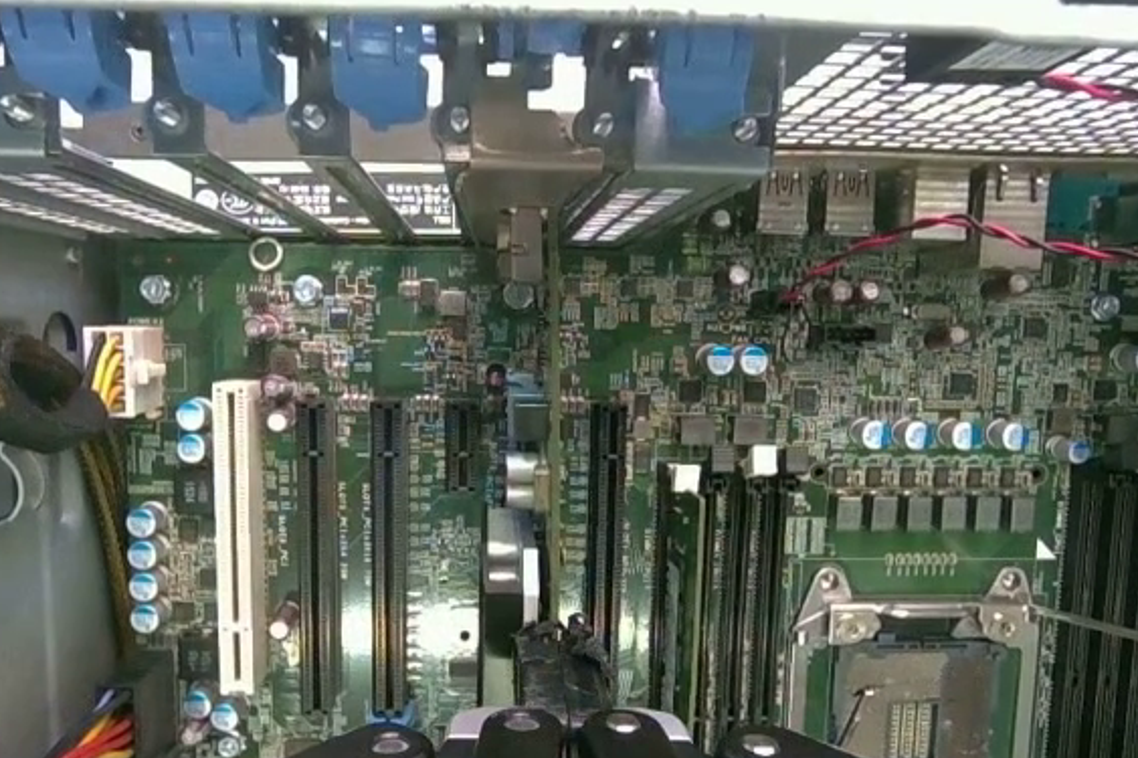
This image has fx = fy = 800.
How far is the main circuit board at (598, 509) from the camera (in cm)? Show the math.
True size ≈ 27.3 cm
Edges: (129, 492), (1065, 526)
Size in pixels = √((1065 - 129)² + (526 - 492)²) = 937 px
Distance from the camera = focal length × true size / size in pixels = 800 × 27.3 / 937 = 23.3 cm
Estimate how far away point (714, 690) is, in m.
0.234
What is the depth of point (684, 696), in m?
0.233
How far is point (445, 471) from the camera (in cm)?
22.4
